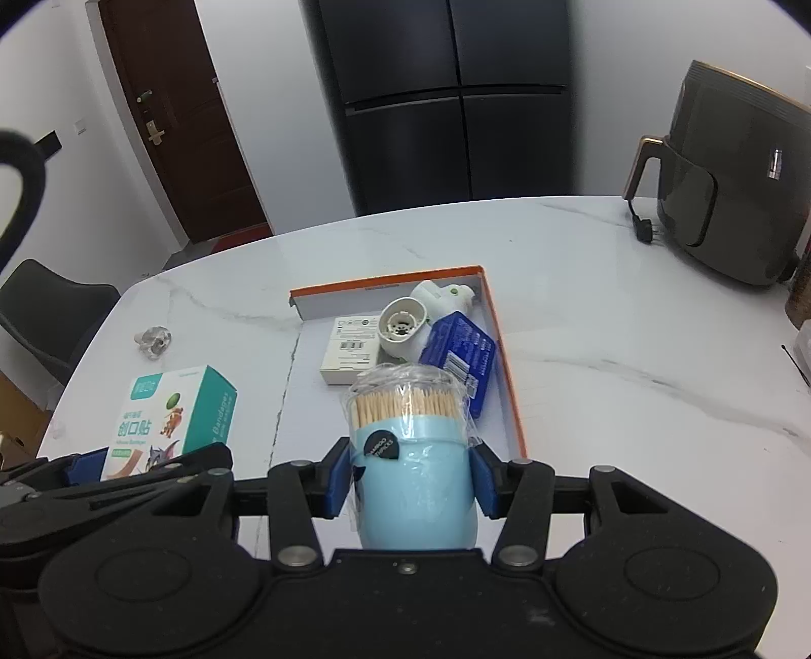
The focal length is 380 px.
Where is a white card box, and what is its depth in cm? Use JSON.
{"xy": [349, 350], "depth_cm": 37.4}
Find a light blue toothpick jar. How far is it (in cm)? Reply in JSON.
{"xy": [413, 456], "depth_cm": 10.9}
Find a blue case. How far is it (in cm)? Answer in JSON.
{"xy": [458, 355], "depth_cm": 31.6}
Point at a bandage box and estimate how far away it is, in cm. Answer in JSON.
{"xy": [172, 420], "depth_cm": 15.2}
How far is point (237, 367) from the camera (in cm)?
42.4
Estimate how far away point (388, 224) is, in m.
0.588
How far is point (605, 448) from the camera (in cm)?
29.1
